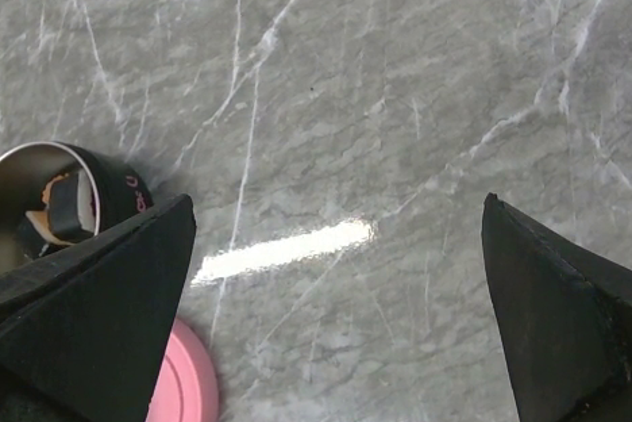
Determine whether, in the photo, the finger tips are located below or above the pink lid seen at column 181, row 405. Above
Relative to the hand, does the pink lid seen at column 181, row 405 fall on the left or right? Left
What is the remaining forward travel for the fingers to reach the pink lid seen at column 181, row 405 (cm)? 0.8 cm
